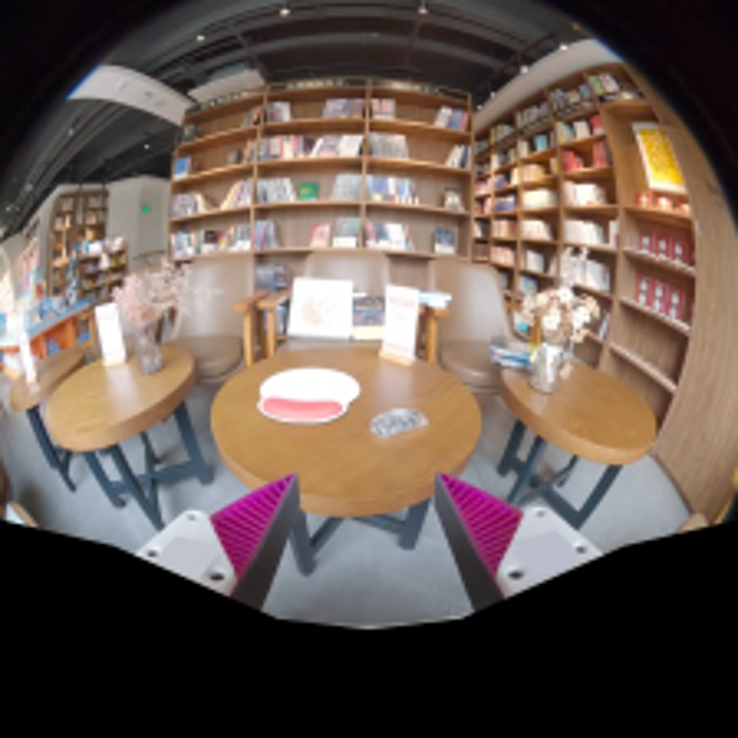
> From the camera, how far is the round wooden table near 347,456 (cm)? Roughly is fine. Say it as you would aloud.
forty-seven centimetres
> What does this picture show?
It shows a gripper in front of a round wooden table in a book-lined seating area with chairs and vases of dried flowers.
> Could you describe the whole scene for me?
A gripper with two fingers lined in magenta reaches toward a round wooden table in what looks like a bookshop or library seating area. On the table are a white and red pad with a rounded outline, a small greyish patterned item and an upright white card. Brown chairs, side tables with dried flowers and tall wooden shelves full of books surround it.
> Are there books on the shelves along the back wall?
Yes, many books.
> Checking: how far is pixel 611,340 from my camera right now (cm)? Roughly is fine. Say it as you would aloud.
one hundred fifty-four centimetres
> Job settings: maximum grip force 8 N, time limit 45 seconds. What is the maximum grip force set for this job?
8 N
